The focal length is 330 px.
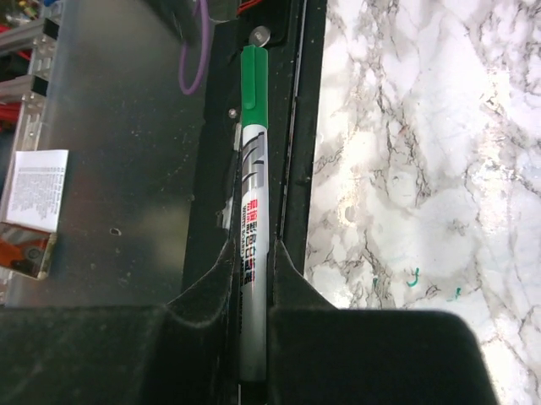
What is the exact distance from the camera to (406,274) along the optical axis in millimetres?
307

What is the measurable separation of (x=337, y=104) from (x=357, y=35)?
82 mm

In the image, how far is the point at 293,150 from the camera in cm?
38.3

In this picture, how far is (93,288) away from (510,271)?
0.513 m

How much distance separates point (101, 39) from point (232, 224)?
43.8cm

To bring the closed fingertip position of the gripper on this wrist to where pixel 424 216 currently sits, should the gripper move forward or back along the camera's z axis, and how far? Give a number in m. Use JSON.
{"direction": "forward", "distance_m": 0.159}

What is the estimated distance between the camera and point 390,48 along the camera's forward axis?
347 mm

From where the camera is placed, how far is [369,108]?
34.7 centimetres

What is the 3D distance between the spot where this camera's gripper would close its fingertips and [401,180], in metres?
0.221

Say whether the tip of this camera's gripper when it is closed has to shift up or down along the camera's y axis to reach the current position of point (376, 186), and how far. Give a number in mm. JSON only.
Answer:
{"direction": "up", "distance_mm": 37}

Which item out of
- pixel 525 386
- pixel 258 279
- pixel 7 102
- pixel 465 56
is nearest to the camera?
pixel 258 279

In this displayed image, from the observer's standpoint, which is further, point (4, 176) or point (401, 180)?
point (4, 176)

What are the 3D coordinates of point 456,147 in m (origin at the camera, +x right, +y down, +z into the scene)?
(0.170, -0.053, 0.304)

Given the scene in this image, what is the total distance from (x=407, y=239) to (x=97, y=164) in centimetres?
46.8

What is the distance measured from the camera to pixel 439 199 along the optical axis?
0.304 m

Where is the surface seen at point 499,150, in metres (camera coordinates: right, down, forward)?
(0.199, -0.047, 0.289)

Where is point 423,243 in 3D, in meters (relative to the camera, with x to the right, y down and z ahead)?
(0.139, 0.036, 0.305)

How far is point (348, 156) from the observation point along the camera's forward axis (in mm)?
349

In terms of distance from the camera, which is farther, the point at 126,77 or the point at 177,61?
the point at 126,77

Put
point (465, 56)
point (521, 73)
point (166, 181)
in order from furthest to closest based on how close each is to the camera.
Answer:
1. point (166, 181)
2. point (465, 56)
3. point (521, 73)

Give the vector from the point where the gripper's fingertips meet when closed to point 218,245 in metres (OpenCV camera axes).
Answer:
(-0.059, 0.029, 0.250)

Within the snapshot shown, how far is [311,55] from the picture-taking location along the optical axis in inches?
15.45

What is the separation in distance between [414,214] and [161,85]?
1.292 feet

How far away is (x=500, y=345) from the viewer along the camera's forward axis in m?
0.268

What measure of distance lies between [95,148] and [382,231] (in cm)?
46.1

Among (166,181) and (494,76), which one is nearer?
(494,76)

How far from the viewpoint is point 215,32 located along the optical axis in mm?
456
